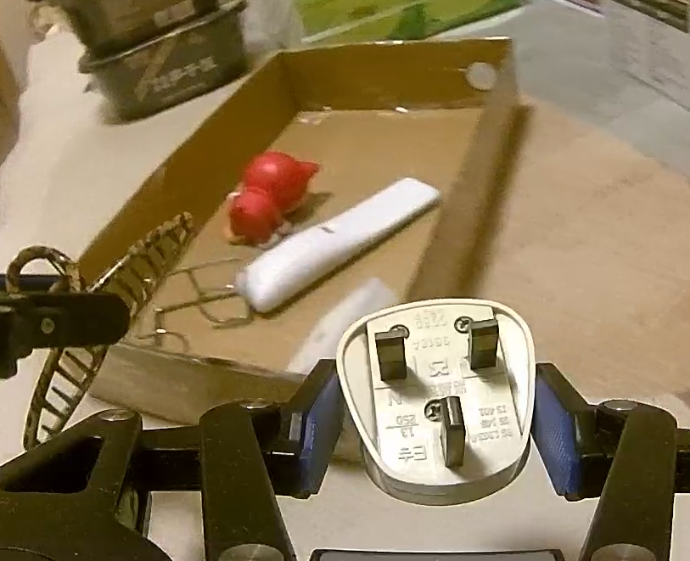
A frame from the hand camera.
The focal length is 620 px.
[request] Between the plug located at x=439, y=402 and the point at x=185, y=33, how far is it, in inches?
[reply] 24.2 in
[request] Checking: how far is the plug located at x=439, y=402 from my camera right now, in inches?
[reply] 5.0 in
[request] At what distance from the camera does the point at x=38, y=221 appear, in inches?
[reply] 22.4 in
